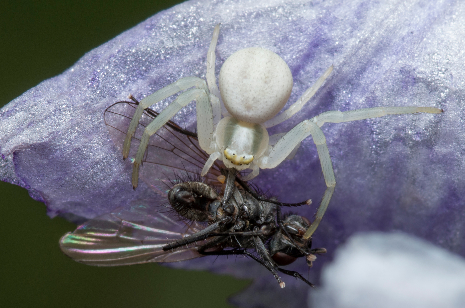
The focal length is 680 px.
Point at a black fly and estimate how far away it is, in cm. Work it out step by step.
Location: (197, 206)
Edge pixels: (63, 236), (325, 251)
Size in pixels = √((325 − 63)² + (251 − 236)²) = 262 px
True size ≈ 1.2 cm
Distance = focal length × true size ÷ size in pixels = 680 × 1.2 ÷ 262 = 3.1 cm
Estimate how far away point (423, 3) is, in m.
0.029
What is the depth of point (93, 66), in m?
0.029
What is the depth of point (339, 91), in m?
0.030
